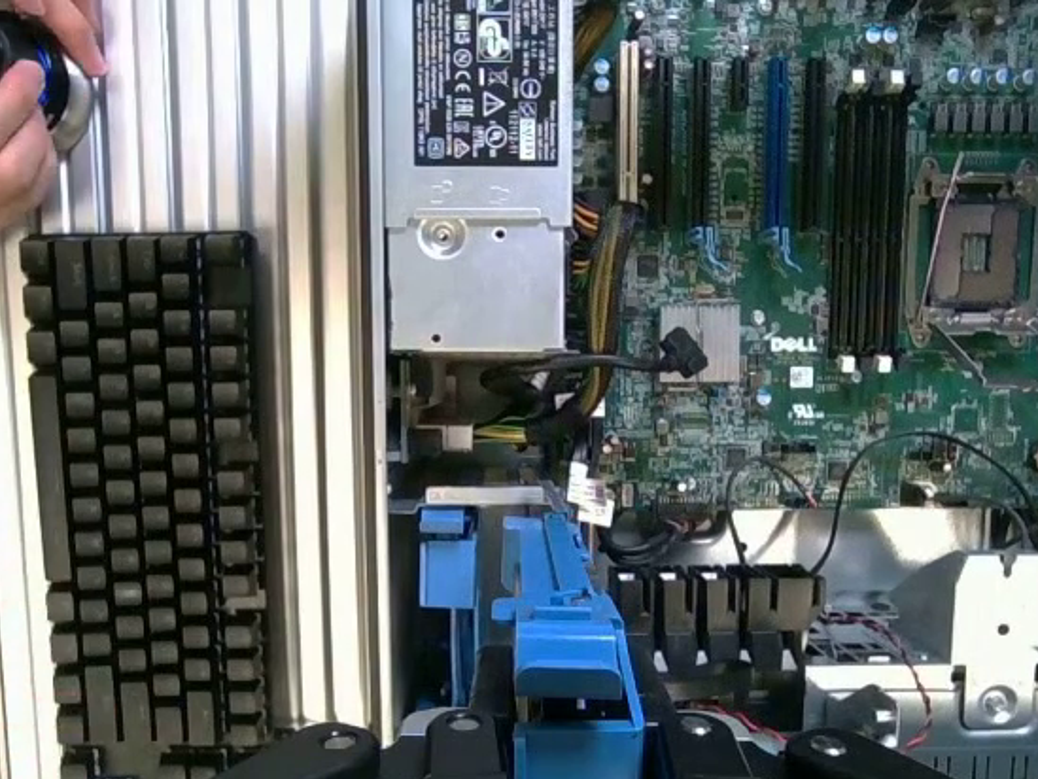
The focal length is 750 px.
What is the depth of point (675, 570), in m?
0.374
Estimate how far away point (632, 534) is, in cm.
43.0
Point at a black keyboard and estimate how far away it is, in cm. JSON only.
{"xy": [138, 341], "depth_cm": 39.7}
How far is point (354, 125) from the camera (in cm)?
42.1
